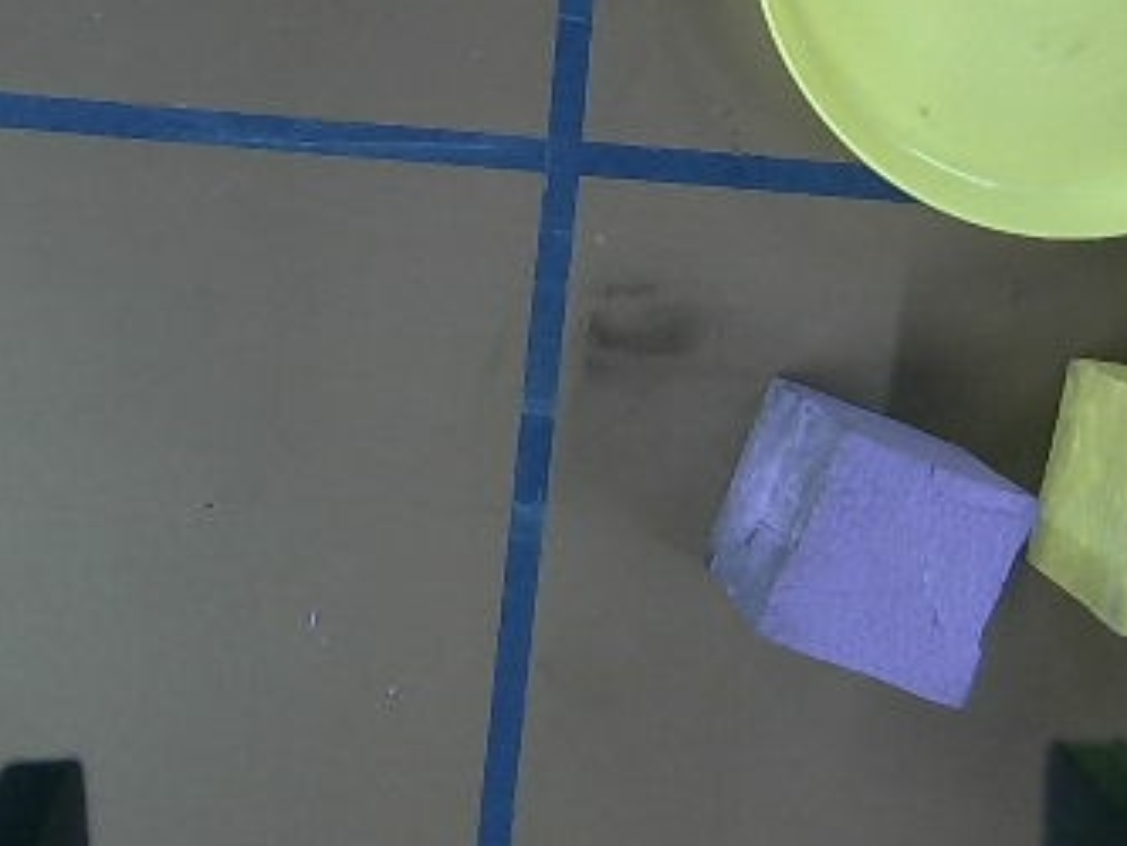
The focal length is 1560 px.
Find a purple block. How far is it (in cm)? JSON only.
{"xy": [871, 539], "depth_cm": 39.5}
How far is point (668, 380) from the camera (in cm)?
45.3
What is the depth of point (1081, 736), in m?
0.47
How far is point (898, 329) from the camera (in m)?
0.45
